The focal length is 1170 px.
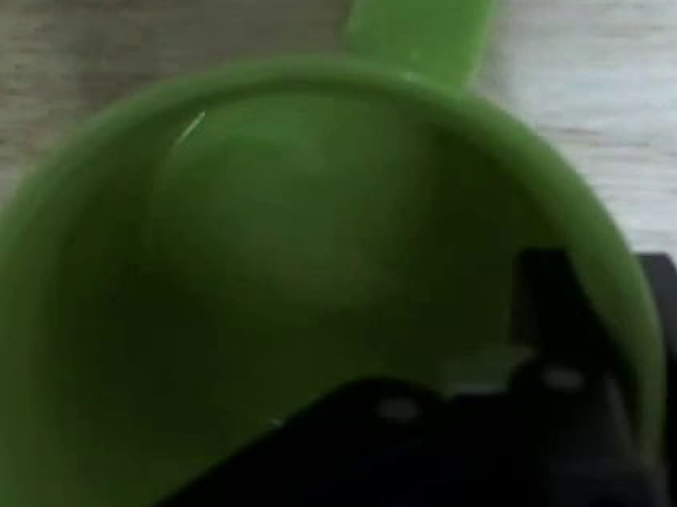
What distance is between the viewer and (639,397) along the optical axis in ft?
0.466

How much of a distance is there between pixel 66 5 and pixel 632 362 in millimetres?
152

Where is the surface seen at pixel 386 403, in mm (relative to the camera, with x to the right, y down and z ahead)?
(5, 15, 121)

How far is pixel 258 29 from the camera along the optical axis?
243 mm

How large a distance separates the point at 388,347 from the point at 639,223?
0.065 m

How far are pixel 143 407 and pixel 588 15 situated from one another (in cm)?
11.8

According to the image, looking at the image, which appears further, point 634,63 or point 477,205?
point 634,63

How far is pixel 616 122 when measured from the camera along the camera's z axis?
0.796 ft

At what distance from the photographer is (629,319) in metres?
0.143

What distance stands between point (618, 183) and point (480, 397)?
0.416ft

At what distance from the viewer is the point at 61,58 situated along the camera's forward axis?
24.7 cm

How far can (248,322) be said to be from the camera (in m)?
0.223

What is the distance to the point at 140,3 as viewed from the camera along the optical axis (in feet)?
0.797

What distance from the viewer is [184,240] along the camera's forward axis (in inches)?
8.70

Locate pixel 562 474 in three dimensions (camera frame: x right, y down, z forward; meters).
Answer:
(0.020, 0.019, 0.103)

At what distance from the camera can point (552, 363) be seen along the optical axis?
13.1cm

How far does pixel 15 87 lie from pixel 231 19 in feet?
0.158

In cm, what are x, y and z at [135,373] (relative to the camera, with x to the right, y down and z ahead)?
(-3.5, 2.1, 20.7)

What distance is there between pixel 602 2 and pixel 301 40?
0.063m
